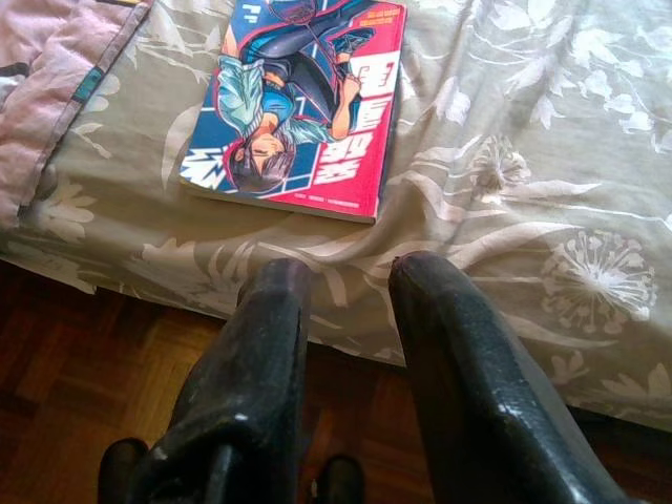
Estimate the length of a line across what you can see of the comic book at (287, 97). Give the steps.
Actual size ≈ 14.6 cm
Endpoints: (209, 85), (391, 114)
Size in the image = √((391 − 209)² + (114 − 85)²) = 184 px
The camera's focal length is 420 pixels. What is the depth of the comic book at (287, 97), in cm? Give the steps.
Distance = focal length × actual size / size in the image = 420 × 14.6 / 184 = 33.3 cm
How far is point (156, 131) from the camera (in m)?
0.326
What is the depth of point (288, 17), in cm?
36.1
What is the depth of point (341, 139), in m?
0.328
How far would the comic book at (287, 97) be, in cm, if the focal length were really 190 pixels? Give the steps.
Distance = focal length × actual size / size in the image = 190 × 14.6 / 184 = 15.1 cm
